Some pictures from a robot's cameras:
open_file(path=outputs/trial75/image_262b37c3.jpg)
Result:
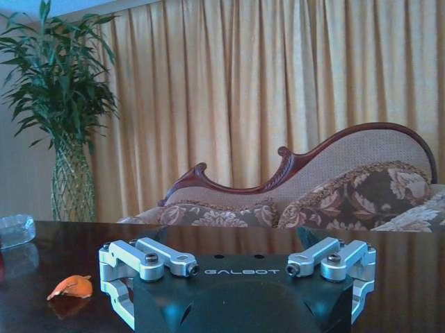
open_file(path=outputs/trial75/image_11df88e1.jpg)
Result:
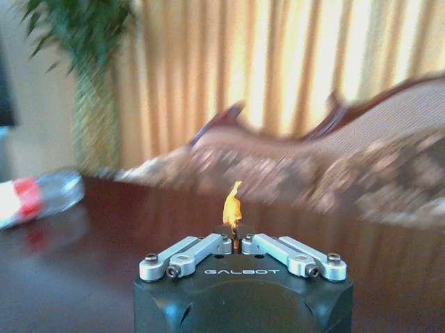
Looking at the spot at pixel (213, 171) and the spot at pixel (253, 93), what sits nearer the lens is the spot at pixel (213, 171).
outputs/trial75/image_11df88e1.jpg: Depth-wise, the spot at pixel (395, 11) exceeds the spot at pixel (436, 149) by 34 centimetres.
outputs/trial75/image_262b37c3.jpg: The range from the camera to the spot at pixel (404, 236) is 47 centimetres.
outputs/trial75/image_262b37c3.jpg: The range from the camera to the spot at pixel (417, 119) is 195 centimetres.
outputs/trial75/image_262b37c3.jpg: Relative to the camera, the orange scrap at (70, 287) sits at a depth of 34 centimetres.
